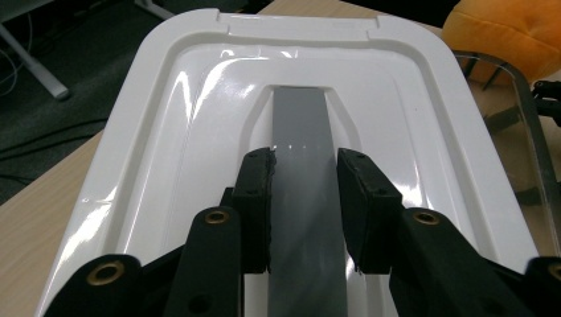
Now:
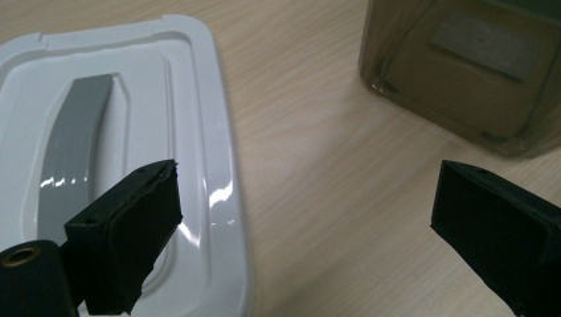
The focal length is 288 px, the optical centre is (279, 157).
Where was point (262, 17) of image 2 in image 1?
hidden
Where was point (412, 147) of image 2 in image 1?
out of view
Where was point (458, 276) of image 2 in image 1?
out of view
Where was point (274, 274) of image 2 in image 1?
out of view
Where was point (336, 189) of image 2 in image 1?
out of view
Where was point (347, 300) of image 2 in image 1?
out of view
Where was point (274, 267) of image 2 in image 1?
out of view
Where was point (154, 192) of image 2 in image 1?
on the gripper
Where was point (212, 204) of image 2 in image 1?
out of view
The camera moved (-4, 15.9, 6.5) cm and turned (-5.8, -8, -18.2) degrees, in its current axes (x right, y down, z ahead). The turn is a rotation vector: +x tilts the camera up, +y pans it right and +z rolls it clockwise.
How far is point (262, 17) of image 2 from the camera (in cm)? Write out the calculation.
In image 1: hidden, so can't triangulate
Depth by eye ≈ 24.8 cm
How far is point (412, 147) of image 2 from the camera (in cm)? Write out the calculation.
In image 1: out of view, so can't triangulate
Depth by eye ≈ 18.2 cm
